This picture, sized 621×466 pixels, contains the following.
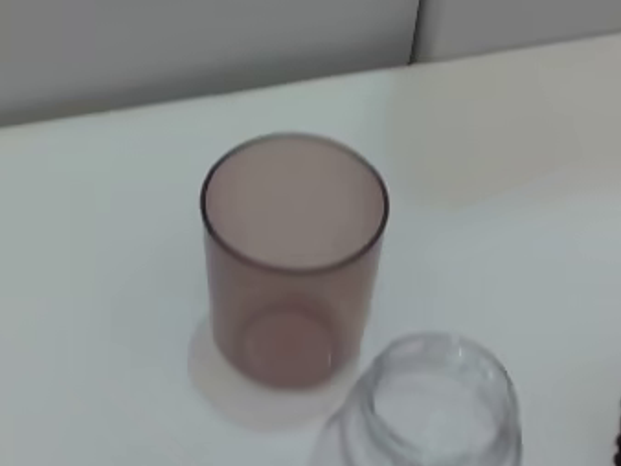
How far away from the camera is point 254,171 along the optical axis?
43.0 centimetres

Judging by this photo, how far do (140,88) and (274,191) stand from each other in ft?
0.558

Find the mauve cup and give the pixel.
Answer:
(291, 259)

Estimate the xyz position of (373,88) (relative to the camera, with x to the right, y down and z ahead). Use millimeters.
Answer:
(33, -74, 573)

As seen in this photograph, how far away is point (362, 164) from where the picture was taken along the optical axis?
0.422 meters

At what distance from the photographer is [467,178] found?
533 mm

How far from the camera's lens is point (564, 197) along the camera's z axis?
52.8cm

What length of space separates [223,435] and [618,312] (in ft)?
0.571

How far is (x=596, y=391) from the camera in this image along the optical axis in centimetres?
45.9

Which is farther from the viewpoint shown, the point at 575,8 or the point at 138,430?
the point at 575,8

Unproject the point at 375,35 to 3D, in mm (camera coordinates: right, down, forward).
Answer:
(35, -105, 596)

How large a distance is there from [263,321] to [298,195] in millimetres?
54

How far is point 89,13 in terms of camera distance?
532 mm

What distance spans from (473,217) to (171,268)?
0.139 m

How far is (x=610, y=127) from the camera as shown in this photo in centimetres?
56.0

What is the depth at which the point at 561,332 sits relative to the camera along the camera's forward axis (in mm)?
477
